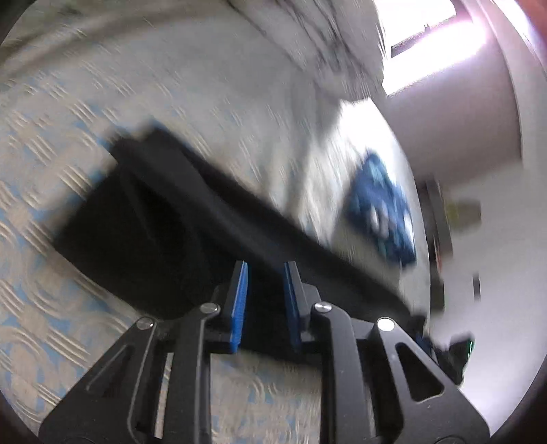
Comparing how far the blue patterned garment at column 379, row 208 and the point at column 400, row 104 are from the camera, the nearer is the blue patterned garment at column 379, row 208.
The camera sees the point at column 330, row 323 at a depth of 66 mm.
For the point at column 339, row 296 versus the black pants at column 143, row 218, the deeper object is the point at column 339, row 296.
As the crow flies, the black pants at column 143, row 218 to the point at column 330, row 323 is 145 mm.
